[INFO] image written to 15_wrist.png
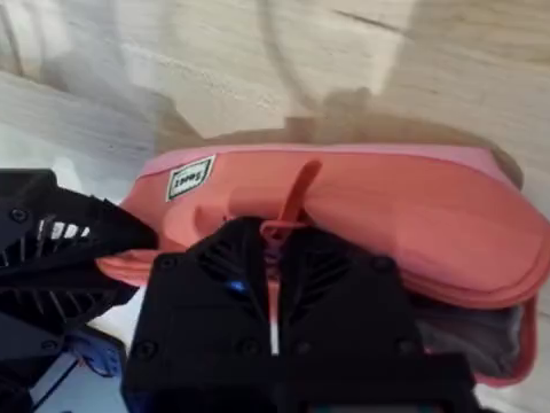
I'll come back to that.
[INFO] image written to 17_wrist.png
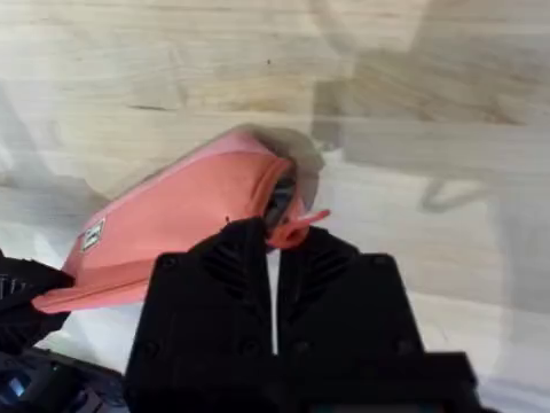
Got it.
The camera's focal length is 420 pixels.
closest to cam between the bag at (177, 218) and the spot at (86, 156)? The bag at (177, 218).
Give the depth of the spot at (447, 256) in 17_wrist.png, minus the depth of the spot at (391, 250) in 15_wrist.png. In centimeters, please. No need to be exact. 10 centimetres.
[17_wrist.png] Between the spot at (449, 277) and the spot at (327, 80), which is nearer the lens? The spot at (327, 80).
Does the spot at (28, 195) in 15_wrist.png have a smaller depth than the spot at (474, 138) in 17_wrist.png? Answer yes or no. Yes.
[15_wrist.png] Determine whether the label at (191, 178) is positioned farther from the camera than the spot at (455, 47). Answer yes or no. Yes.
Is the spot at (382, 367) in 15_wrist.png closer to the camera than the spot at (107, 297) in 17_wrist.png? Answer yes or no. Yes.
